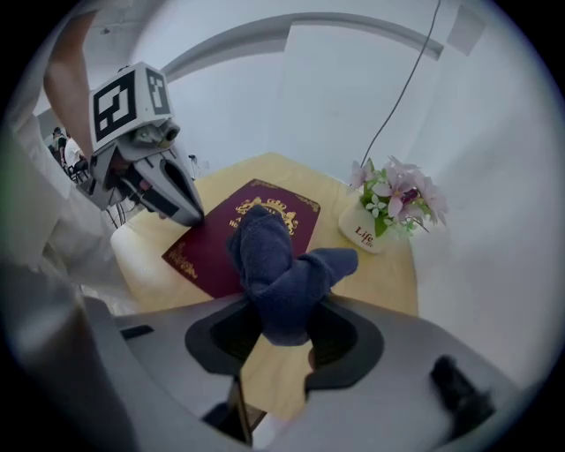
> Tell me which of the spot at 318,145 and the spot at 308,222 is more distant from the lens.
the spot at 318,145
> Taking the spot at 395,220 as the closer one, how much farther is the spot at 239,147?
27.0 inches
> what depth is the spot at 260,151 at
30.3 inches
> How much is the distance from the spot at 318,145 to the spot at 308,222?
21.6 inches
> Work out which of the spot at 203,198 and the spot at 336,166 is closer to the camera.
the spot at 203,198
